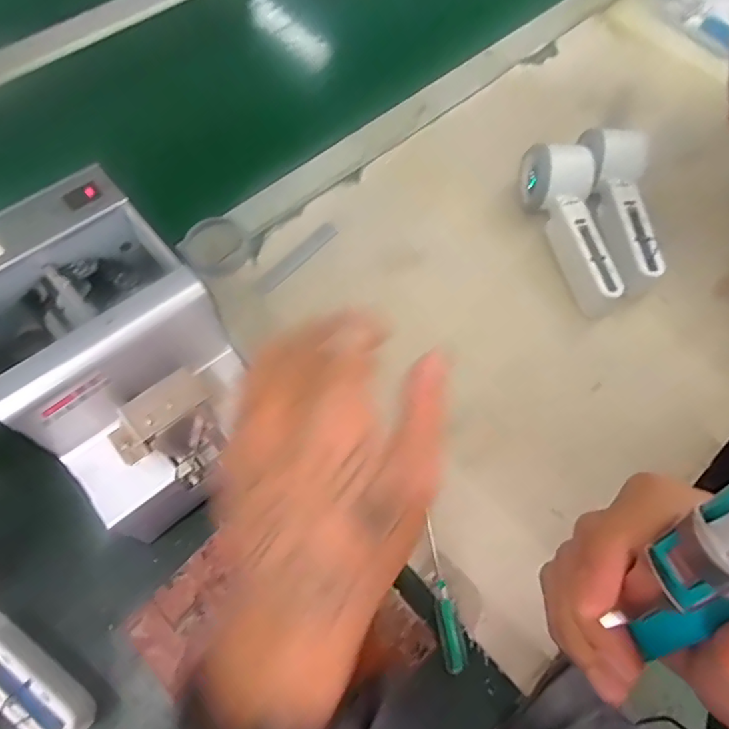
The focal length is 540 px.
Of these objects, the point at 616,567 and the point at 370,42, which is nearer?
the point at 616,567

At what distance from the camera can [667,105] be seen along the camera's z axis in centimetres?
58.2

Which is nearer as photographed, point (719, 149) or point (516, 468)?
point (516, 468)

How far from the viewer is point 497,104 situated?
1.870ft

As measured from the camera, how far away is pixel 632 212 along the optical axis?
468 mm

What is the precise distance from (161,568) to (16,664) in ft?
0.309

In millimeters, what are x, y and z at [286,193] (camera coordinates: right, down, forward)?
(-75, -163, 513)

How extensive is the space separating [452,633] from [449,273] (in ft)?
0.974

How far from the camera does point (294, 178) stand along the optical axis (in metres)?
0.519

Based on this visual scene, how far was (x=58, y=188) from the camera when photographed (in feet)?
1.046

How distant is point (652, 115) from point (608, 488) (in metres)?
0.430

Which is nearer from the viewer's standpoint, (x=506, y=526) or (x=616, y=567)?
(x=616, y=567)

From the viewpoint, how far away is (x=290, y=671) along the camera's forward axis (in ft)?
0.652

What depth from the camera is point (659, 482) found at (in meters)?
0.194

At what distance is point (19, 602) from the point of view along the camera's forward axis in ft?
1.186

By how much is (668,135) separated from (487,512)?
47.2cm

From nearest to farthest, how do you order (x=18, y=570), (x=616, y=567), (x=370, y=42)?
(x=616, y=567) < (x=18, y=570) < (x=370, y=42)

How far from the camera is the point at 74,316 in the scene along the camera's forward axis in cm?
32.8

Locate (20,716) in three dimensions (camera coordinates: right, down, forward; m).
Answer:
(-0.194, 0.198, 0.303)

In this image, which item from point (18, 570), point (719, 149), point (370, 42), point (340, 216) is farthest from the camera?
point (370, 42)

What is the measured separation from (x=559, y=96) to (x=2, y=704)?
0.704 meters

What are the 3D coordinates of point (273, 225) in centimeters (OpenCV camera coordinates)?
(-8.3, -12.7, 49.1)

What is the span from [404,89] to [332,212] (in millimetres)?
1142
